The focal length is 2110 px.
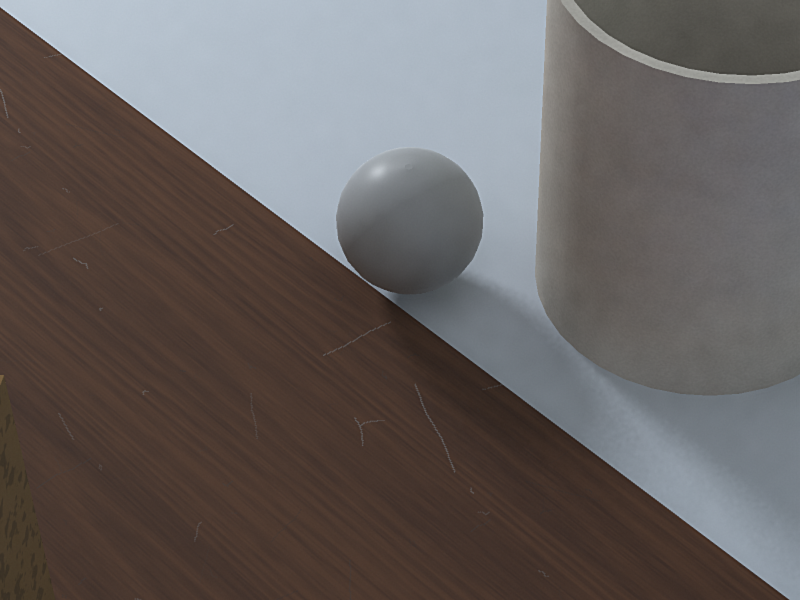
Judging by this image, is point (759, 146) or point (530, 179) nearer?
point (759, 146)

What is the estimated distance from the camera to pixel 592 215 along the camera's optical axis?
528 millimetres

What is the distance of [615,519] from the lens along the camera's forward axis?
52.6 centimetres

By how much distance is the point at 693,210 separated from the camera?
0.51m

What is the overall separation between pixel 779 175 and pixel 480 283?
11.2 centimetres

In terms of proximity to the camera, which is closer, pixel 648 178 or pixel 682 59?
pixel 648 178

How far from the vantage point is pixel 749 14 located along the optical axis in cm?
56.9

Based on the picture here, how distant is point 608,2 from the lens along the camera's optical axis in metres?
0.56

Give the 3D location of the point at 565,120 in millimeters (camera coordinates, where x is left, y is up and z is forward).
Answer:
(-41, 44, 519)

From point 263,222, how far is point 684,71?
16.1 centimetres

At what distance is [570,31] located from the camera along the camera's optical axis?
49.9cm

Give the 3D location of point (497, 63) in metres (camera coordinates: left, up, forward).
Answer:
(-0.030, 0.073, 0.649)

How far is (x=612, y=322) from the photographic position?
1.798ft

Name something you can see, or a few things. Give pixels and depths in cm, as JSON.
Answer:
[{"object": "ball", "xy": [409, 220], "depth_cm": 55.1}]

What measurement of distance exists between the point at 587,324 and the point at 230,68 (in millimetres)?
158

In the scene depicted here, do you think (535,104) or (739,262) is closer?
(739,262)

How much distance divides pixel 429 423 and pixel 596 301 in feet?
0.18

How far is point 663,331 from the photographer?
0.54 m
